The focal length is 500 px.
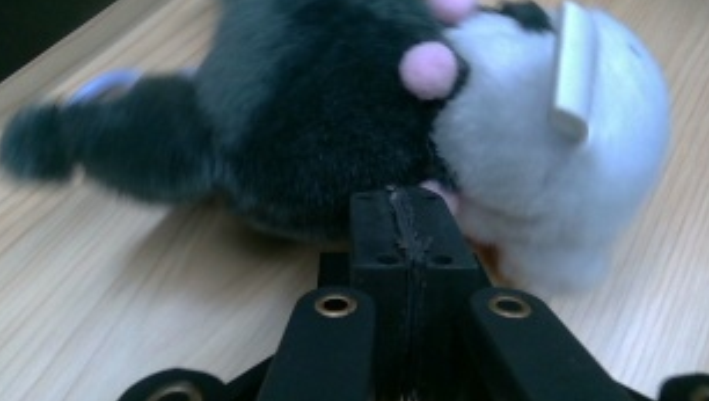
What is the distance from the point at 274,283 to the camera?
12.3 centimetres

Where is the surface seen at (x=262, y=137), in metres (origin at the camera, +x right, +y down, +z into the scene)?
(-0.018, -0.012, 0.098)

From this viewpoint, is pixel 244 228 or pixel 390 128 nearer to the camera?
pixel 390 128

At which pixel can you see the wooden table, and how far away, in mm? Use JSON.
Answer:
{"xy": [26, 302], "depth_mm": 118}

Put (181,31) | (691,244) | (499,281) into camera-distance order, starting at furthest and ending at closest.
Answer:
1. (181,31)
2. (691,244)
3. (499,281)

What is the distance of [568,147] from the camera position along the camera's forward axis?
0.092 meters

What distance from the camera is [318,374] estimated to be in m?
0.055

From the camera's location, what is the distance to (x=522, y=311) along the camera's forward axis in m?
0.069

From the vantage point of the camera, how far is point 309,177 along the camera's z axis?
9.0 centimetres

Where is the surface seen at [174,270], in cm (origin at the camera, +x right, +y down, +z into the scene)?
(-4.5, 1.7, 12.4)

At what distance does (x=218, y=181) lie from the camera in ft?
0.319

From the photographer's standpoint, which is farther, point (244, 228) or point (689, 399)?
point (244, 228)

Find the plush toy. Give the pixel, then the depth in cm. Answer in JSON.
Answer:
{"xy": [351, 112], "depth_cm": 10.1}

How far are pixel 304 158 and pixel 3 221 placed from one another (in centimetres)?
9.1

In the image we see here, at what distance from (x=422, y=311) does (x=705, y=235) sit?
0.103m

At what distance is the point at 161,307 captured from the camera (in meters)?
0.119

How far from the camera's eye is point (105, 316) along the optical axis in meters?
0.118

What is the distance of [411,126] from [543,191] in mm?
29

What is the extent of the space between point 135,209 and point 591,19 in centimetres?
11.3
